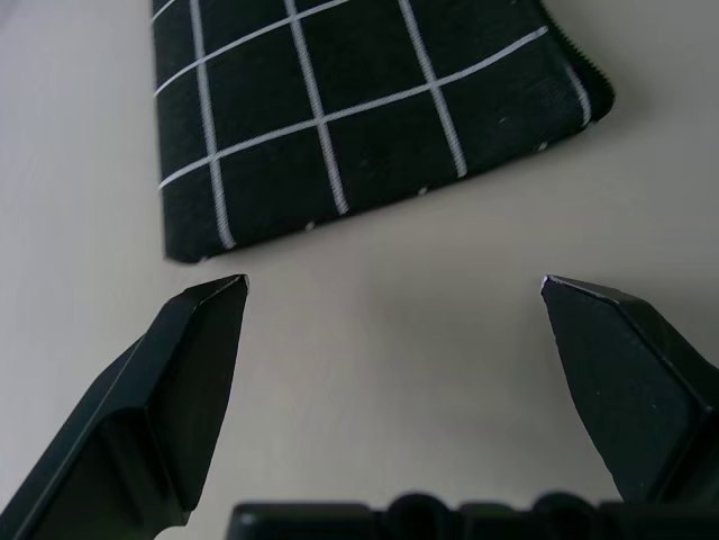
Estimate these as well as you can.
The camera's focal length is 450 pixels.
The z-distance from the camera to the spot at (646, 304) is 7.6 centimeters.
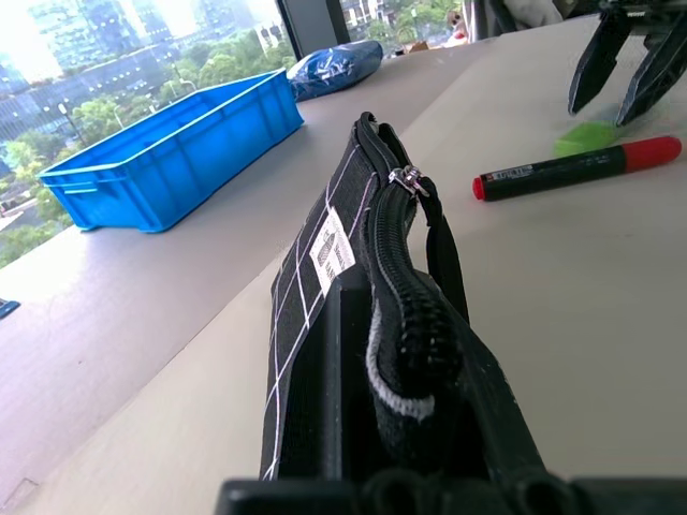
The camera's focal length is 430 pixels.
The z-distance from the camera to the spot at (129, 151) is 62.6 centimeters.
